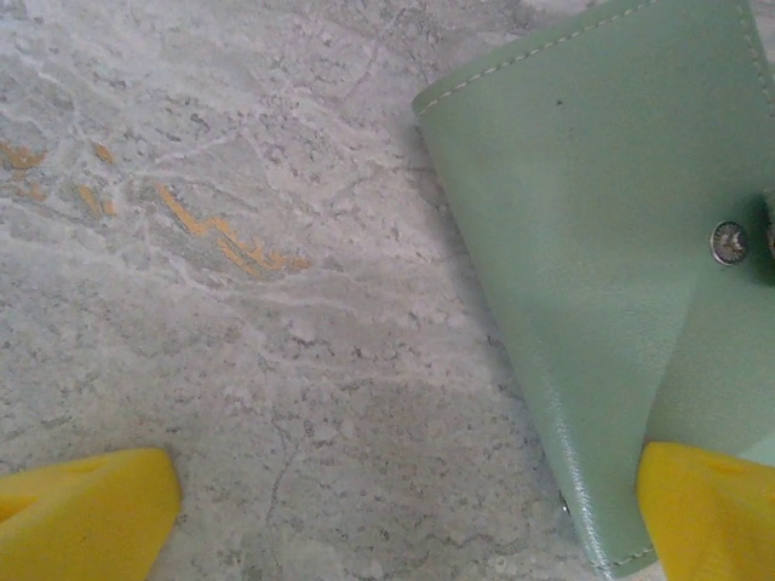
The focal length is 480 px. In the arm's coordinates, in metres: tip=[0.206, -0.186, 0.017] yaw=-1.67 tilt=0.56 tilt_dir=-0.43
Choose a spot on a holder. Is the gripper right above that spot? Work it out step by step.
Holder: at (606, 242)
Where the gripper would land: (393, 460)
Offset right in the picture ≈ 0.035 m
Offset up in the picture ≈ 0.043 m
Picture right, in the arm's axes = (cos(yaw), sin(yaw)) = (cos(-1.67), sin(-1.67)) = (-0.099, -0.995)
Picture up, in the arm's axes = (-sin(yaw), cos(yaw)) = (0.995, -0.099)
Move = offset right * picture right + offset up * picture up = 0.035 * (-0.099, -0.995) + 0.043 * (0.995, -0.099) = (0.039, -0.039) m
Target = tip + move = (0.206, -0.186) + (0.039, -0.039) = (0.245, -0.225) m
Distance to move = sqrt(0.039^2 + (-0.039)^2) = 0.055 m
Lined up (within 0.02 m)? 0.055 >= 0.02, so no
